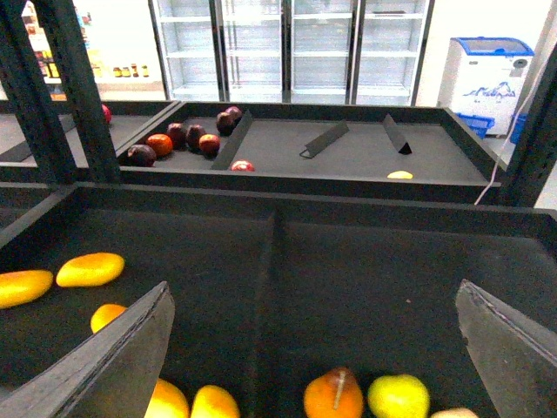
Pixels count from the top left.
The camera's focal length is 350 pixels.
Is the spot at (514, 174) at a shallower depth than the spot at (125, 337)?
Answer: no
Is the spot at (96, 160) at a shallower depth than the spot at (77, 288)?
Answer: no
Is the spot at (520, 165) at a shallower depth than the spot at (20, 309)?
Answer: no
